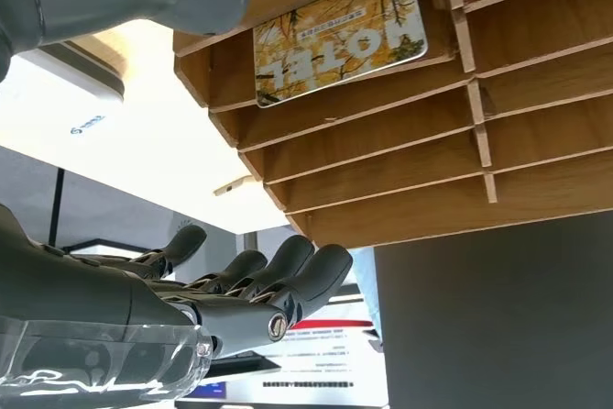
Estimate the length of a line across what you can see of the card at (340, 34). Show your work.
True size ≈ 5.4 cm
Opposite edges: (254, 64), (419, 8)
Size in the image = √((419 − 254)² + (64 − 8)²) = 174 px
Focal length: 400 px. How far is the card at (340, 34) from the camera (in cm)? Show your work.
Depth = focal length × true size / size in the image = 400 × 5.4 / 174 = 12.4 cm
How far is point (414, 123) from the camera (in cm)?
17.7
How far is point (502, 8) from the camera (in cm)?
14.8
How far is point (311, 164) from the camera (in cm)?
19.6
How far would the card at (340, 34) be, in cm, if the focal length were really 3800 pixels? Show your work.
Depth = focal length × true size / size in the image = 3800 × 5.4 / 174 = 117.9 cm
